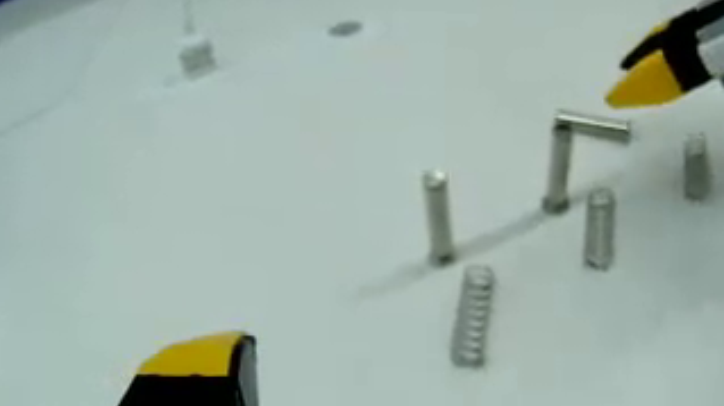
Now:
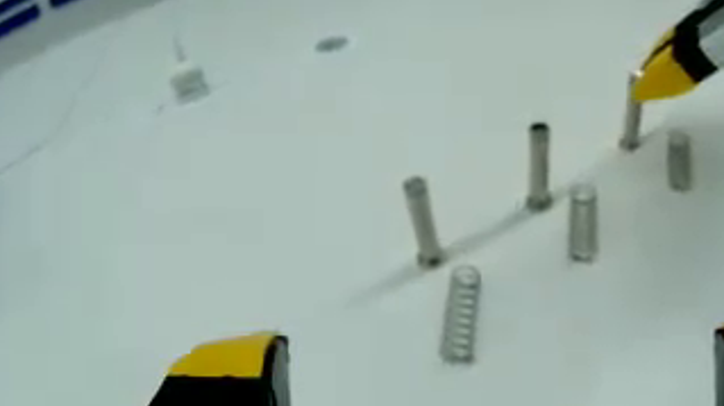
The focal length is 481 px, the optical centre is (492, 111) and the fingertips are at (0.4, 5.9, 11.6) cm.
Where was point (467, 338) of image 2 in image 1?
[478, 342]
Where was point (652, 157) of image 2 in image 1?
[669, 165]
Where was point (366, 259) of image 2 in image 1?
[374, 253]
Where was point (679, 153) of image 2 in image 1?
[696, 162]
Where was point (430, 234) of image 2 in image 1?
[444, 231]
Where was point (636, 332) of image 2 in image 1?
[650, 343]
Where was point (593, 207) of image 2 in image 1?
[611, 212]
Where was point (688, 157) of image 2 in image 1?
[705, 168]
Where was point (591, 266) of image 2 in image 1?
[606, 274]
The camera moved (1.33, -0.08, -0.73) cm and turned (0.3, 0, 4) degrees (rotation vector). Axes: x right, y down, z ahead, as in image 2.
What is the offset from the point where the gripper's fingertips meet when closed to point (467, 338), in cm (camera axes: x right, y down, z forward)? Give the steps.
Match in image 1: (478, 342)
Lens distortion: too large to triangulate
Depth ≈ 21.8 cm
Right of the camera ≈ -1.2 cm
Down from the camera ≈ 11.2 cm
Offset = (right, down, depth) - fingertips = (-1.2, 11.2, 21.8) - (0.4, 5.9, 11.6) = (-1.6, 5.3, 10.2) cm
Between the fingers? no
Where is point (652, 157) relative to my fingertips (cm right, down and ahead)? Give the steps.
Match in image 1: (669, 165)
Lens distortion: too large to triangulate
Depth ≈ 33.4 cm
Right of the camera ≈ 11.6 cm
Down from the camera ≈ 3.4 cm
Offset = (right, down, depth) - fingertips = (11.6, 3.4, 33.4) - (0.4, 5.9, 11.6) = (11.2, -2.5, 21.8) cm
Between the fingers? no
